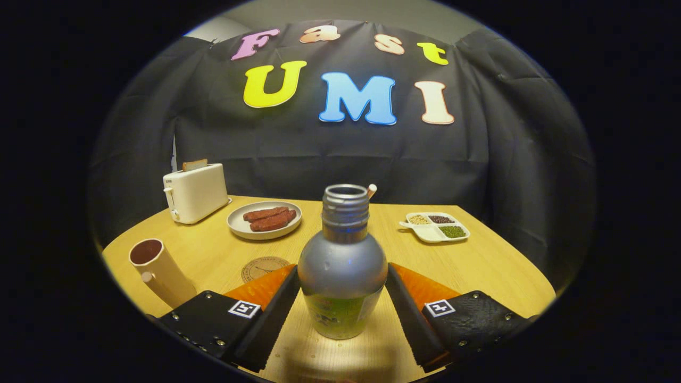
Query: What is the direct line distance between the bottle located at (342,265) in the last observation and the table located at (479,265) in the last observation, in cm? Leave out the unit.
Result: 29.6
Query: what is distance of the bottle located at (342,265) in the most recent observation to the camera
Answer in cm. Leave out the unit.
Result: 9.7
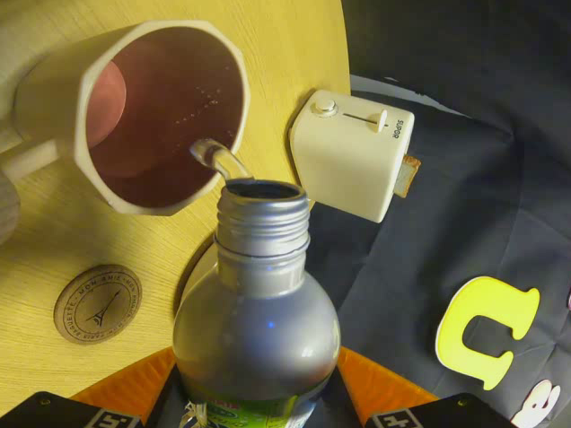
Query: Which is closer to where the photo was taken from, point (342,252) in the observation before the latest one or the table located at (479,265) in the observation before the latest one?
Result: point (342,252) in the observation before the latest one
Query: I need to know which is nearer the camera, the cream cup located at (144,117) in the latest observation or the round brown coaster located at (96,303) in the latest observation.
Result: cream cup
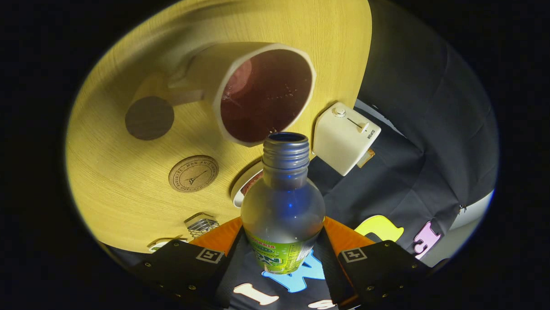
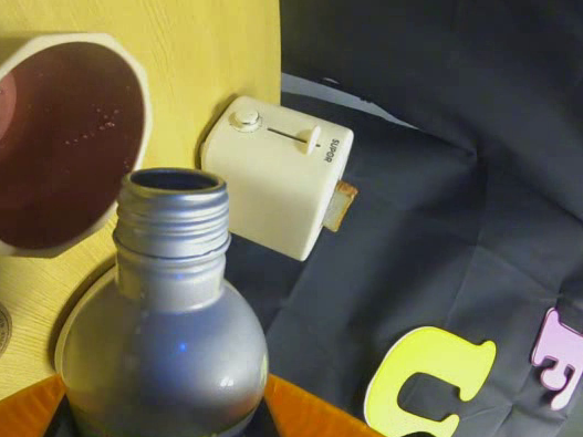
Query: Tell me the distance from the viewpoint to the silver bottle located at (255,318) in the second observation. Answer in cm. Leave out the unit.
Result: 8.5
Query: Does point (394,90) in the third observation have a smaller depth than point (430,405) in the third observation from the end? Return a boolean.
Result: false
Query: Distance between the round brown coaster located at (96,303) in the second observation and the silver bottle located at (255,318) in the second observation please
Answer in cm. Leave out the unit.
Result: 20.3
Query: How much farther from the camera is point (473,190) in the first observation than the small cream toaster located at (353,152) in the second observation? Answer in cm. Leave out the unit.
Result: 30.0
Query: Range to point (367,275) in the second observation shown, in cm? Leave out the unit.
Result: 62.2
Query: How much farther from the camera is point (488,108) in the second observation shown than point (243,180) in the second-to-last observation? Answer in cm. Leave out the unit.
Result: 32.6
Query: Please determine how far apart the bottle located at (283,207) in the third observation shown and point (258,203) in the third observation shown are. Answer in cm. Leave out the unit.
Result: 1.7
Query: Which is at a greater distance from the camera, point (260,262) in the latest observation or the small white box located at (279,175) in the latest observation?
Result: point (260,262) in the latest observation
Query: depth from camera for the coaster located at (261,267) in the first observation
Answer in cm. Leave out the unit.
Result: 23.4
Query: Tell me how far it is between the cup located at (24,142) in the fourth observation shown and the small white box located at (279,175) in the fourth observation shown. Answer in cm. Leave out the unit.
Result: 26.9
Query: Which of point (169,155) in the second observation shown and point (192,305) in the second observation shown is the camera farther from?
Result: point (169,155) in the second observation shown
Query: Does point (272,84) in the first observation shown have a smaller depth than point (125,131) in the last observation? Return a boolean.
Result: false
